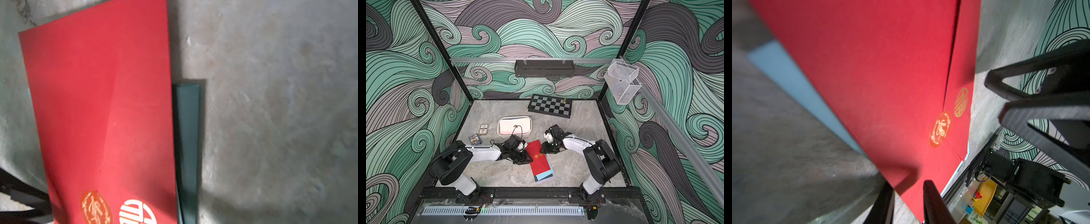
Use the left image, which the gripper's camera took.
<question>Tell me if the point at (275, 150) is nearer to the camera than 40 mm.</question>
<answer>No.</answer>
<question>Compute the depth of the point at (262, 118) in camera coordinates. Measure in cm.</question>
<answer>9.2 cm.</answer>
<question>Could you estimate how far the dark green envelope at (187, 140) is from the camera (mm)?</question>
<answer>104 mm.</answer>
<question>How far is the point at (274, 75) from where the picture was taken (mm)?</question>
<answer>88 mm.</answer>
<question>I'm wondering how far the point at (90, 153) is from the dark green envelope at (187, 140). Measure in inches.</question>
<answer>2.6 in.</answer>
